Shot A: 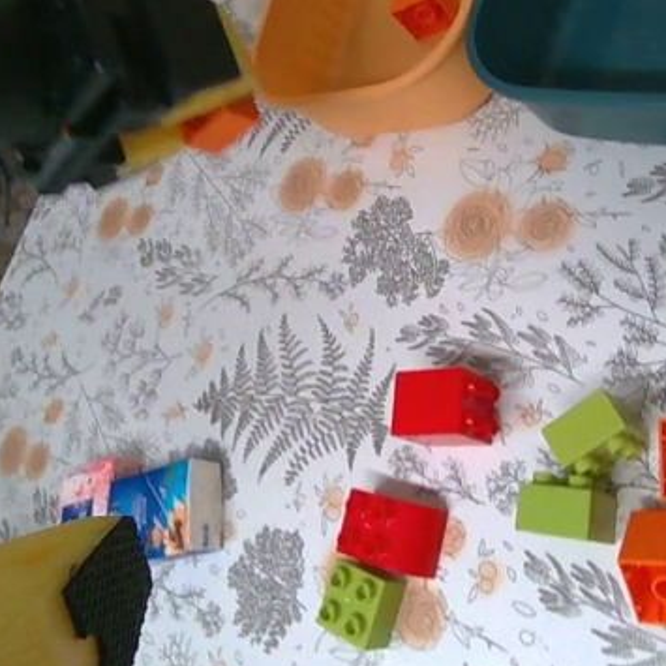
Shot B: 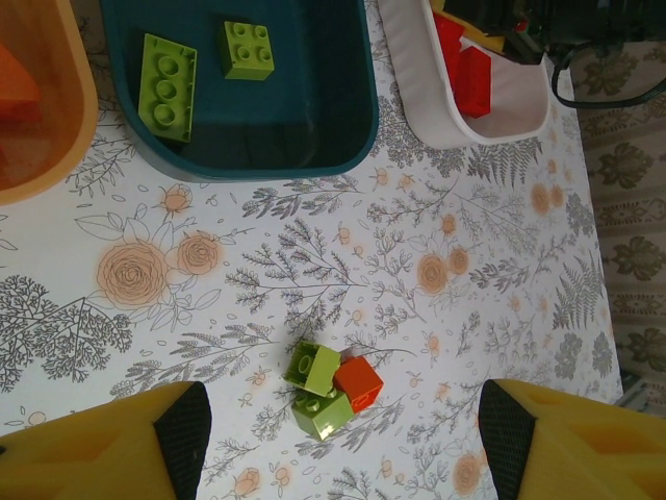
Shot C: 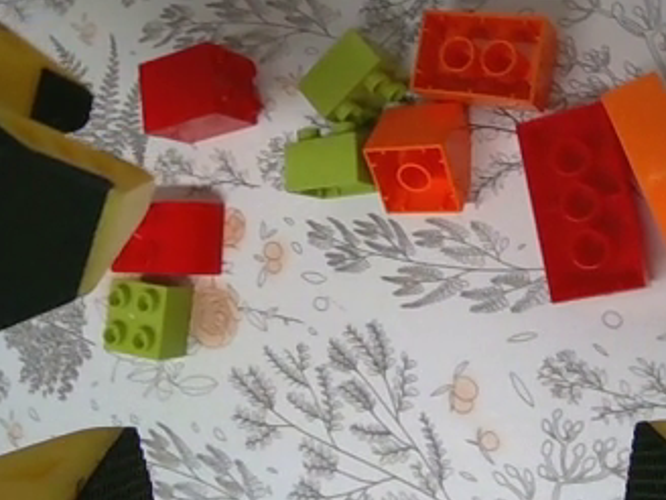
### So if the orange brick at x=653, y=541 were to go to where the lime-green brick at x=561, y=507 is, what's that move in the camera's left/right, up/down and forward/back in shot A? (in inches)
1.2 left; 0.3 up; 0.7 forward

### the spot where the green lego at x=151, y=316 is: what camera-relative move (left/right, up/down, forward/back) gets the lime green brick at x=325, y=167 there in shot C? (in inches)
3.1 left; 2.5 down; 1.6 forward

